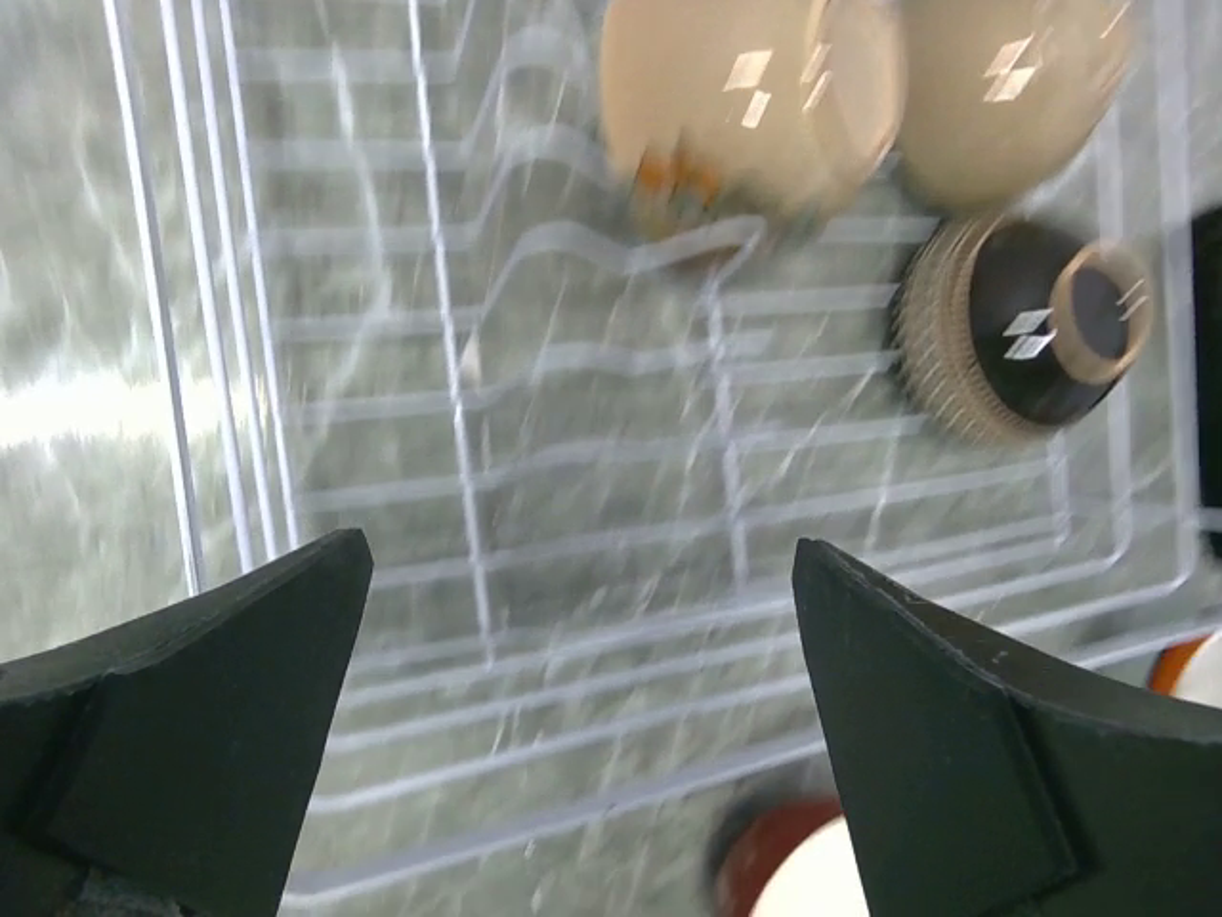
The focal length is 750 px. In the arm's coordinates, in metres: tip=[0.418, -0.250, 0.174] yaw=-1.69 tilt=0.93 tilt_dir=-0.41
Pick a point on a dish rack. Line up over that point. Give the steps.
Dish rack: at (583, 440)
Where the gripper would land: (451, 504)
Offset right in the picture ≈ 0.054 m
Offset up in the picture ≈ 0.028 m
Picture right, in the arm's axes = (cos(yaw), sin(yaw)) = (cos(-1.69), sin(-1.69)) = (-0.119, -0.993)
Picture up, in the arm's axes = (-sin(yaw), cos(yaw)) = (0.993, -0.119)
Move = offset right × picture right + offset up × picture up = 0.054 × (-0.119, -0.993) + 0.028 × (0.993, -0.119) = (0.021, -0.057) m
Goal = tip + move = (0.418, -0.250) + (0.021, -0.057) = (0.439, -0.307) m
Length of the move = √(0.021² + (-0.057)²) = 0.061 m
Already lined up (within 0.02 m)? 0.061 ≥ 0.02, so no
